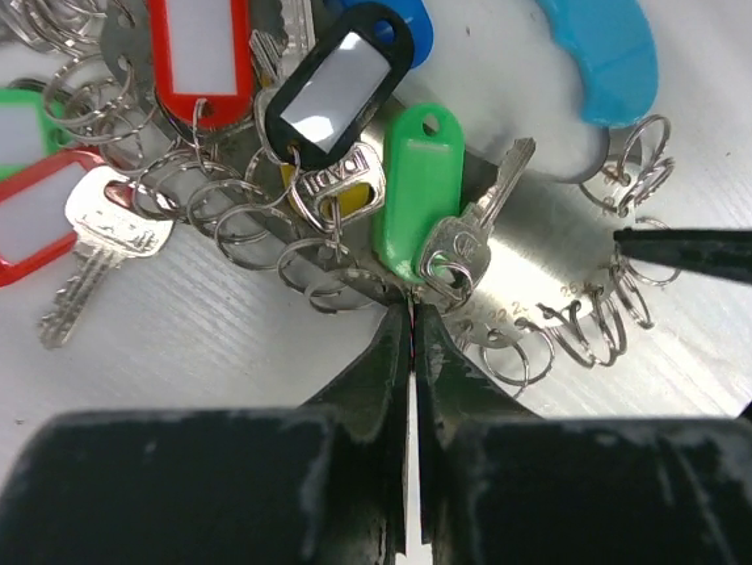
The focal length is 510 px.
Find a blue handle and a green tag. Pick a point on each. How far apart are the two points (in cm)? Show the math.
Blue handle: at (599, 22), depth ≈ 14.6 cm
Green tag: at (423, 157), depth ≈ 13.8 cm
Difference across the image ≈ 6.5 cm
Depth difference = 14.6 - 13.8 = 0.8 cm
Straight-line distance = √(difference across the image² + depth difference²) = √(6.5² + 0.8²) = 6.5 cm
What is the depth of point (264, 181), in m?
0.139
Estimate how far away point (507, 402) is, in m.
0.081
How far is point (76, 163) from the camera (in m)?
0.129
